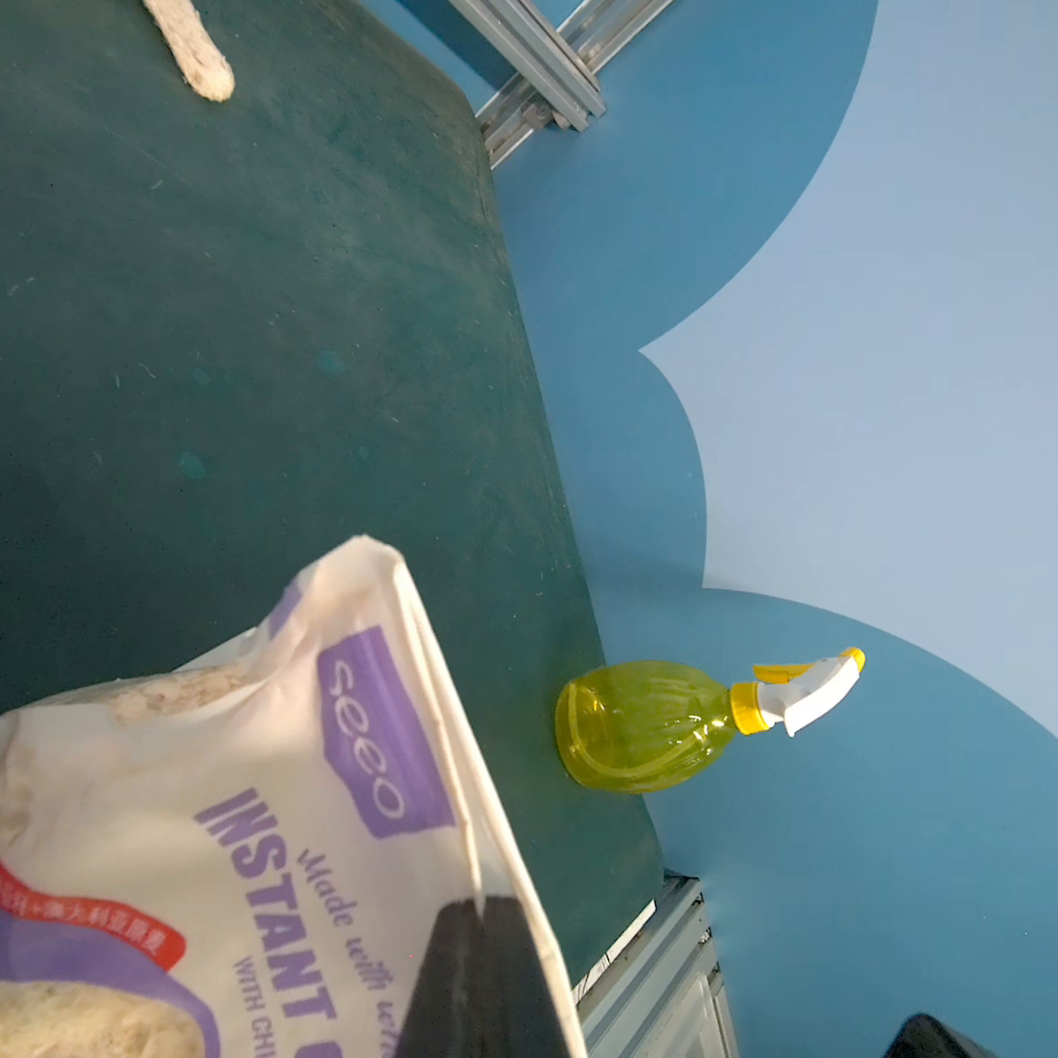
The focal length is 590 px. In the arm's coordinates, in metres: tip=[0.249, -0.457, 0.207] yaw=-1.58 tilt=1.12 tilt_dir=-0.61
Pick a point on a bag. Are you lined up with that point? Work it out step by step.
Bag: at (207, 861)
Going straight down, the gripper lands at: (84, 854)
Error right in the picture ~ -0.021 m (measured parallel to the ground, though from here the point appears right of the landing spot)
Error up in the picture ~ 0.005 m
Picture right, in the arm's axes = (cos(yaw), sin(yaw)) = (cos(-1.58), sin(-1.58)) = (-0.009, -1.000)
Picture up, in the arm's axes = (-sin(yaw), cos(yaw)) = (1.000, -0.009)
Move = error right * picture right + error up * picture up = -0.021 * (-0.009, -1.000) + 0.005 * (1.000, -0.009) = (0.005, 0.021) m
New position = tip + move = (0.249, -0.457) + (0.005, 0.021) = (0.254, -0.436) m
Distance to move = sqrt(0.005**2 + 0.021**2) = 0.022 m
Lined up (within 0.02 m)? 0.022 >= 0.02, so no
